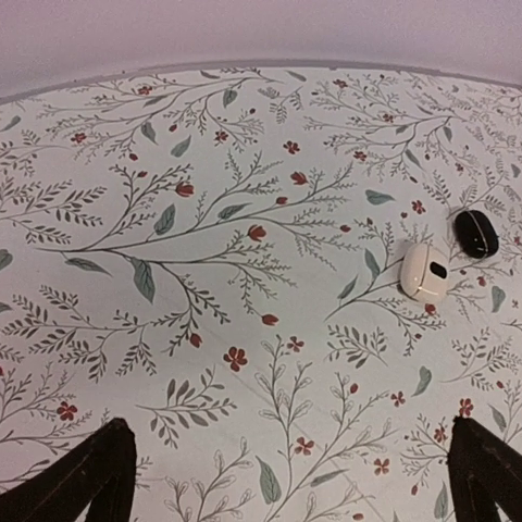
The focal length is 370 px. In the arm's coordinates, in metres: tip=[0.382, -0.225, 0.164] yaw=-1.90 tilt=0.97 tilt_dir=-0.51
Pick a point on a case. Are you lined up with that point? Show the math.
Case: at (421, 283)
Spot straight below the gripper: (235, 441)
Gap right in the image ≈ 0.143 m
Gap up in the image ≈ 0.123 m
Image right, in the arm's axes = (cos(yaw), sin(yaw)) = (cos(-1.90), sin(-1.90)) = (-0.323, -0.946)
Image up, in the arm's axes = (-sin(yaw), cos(yaw)) = (0.946, -0.323)
Move = gap right * image right + gap up * image up = 0.143 * (-0.323, -0.946) + 0.123 * (0.946, -0.323) = (0.070, -0.175) m
Target = tip + move = (0.382, -0.225) + (0.070, -0.175) = (0.452, -0.400) m
Distance to move = sqrt(0.070^2 + (-0.175)^2) = 0.188 m
Lined up (within 0.02 m)? 0.188 >= 0.02, so no
